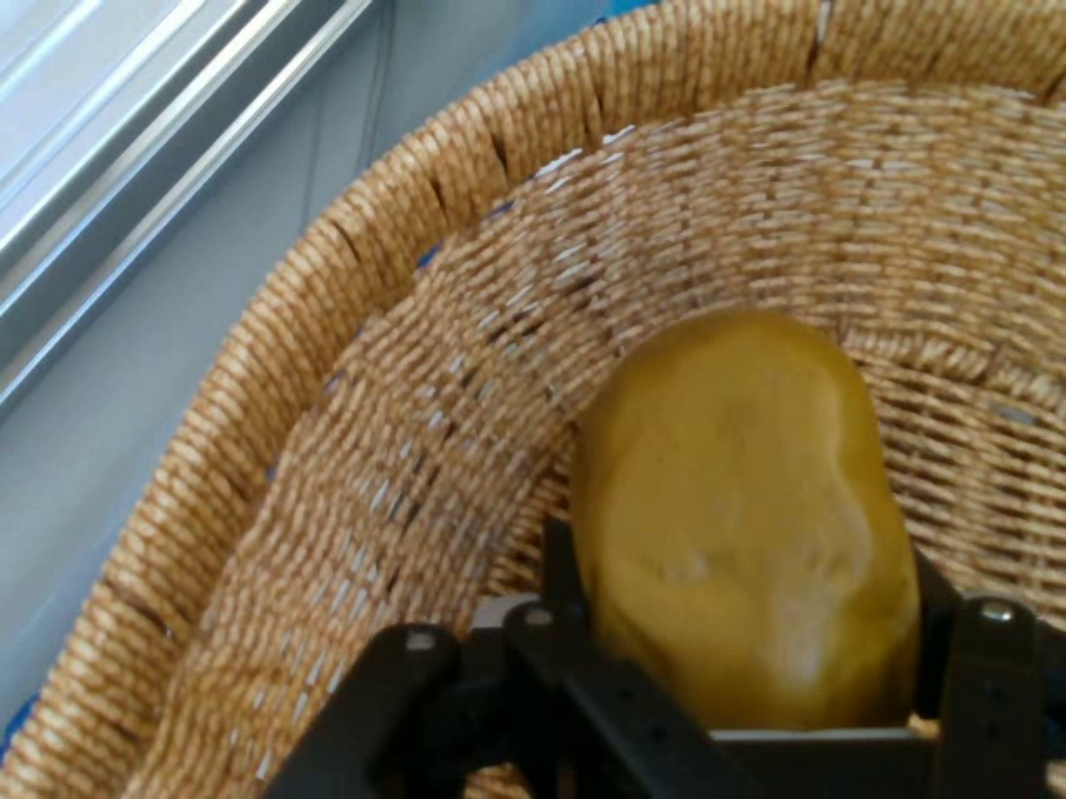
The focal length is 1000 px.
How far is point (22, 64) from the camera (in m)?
0.340
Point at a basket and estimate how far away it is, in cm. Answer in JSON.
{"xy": [845, 165], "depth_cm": 22.2}
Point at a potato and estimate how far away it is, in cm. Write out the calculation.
Pixel: (745, 558)
Opposite edges: (574, 536), (898, 511)
Apparent size = √((898 − 574)² + (536 − 511)²) = 325 px
Actual size ≈ 4.7 cm
Depth = focal length × actual size ÷ apparent size = 1000 × 4.7 ÷ 325 = 14.5 cm
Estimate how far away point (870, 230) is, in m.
0.231
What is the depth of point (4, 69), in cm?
34.0
